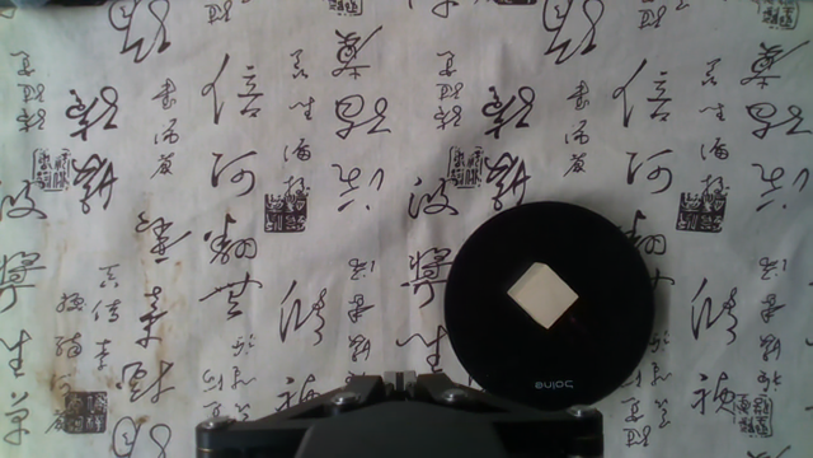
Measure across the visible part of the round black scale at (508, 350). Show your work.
Actual size ≈ 14.9 cm
Opposite edges: (445, 305), (653, 305)
Size in pixels = 653 - 445 = 208 px
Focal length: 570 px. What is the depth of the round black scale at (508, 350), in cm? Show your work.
Distance from the camera = focal length · actual size / size in pixels = 570 · 14.9 / 208 = 40.8 cm
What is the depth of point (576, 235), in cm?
40.7
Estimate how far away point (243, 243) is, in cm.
42.4
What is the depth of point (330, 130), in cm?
42.4
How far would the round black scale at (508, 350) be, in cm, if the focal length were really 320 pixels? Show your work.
Distance from the camera = focal length · actual size / size in pixels = 320 · 14.9 / 208 = 22.9 cm
